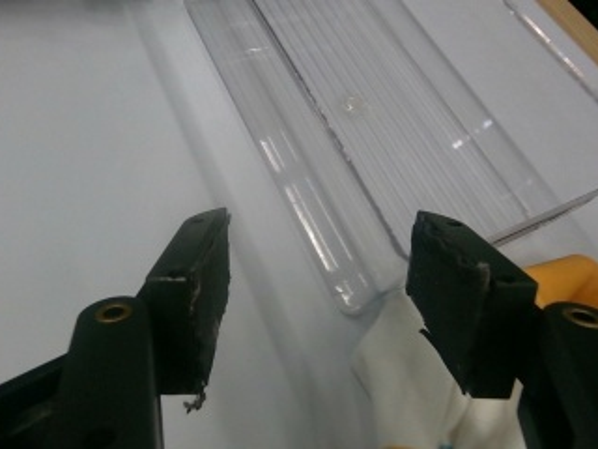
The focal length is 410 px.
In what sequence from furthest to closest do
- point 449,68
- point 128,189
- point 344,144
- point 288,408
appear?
point 449,68
point 344,144
point 128,189
point 288,408

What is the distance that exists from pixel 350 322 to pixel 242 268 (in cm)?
6.3

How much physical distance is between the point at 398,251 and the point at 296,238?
6.1cm

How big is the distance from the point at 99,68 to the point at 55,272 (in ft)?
0.456

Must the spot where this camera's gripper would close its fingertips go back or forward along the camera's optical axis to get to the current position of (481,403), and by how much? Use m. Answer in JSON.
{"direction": "forward", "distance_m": 0.048}

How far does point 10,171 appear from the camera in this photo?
20.8 cm

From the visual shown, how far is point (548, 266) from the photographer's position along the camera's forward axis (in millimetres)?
206

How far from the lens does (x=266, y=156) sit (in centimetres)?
25.0

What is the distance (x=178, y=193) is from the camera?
225 mm

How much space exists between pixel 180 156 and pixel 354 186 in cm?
10.7

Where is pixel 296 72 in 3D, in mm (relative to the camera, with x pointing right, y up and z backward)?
(-2, 109, -290)

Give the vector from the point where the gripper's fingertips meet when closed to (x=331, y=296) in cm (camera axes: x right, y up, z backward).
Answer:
(1.4, -3.2, -10.5)

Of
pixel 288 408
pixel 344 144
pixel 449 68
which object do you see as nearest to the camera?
pixel 288 408

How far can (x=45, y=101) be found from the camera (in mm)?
233

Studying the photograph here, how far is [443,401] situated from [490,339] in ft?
0.329

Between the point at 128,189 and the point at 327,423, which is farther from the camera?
the point at 128,189

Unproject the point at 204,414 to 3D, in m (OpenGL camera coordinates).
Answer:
(-0.042, -0.085, -0.179)

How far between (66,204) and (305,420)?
162mm

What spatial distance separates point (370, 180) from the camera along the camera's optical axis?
259mm

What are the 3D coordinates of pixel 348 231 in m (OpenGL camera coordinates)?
(0.028, -0.004, -0.239)

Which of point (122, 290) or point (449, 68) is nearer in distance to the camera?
point (122, 290)

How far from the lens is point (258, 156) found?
0.249 meters

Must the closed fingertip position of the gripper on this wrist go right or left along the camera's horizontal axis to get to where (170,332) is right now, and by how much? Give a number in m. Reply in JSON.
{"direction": "left", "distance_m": 0.026}

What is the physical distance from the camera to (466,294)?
77 millimetres

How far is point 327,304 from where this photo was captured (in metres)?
0.215

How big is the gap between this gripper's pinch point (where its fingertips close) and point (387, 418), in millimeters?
87

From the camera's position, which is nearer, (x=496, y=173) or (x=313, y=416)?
(x=313, y=416)
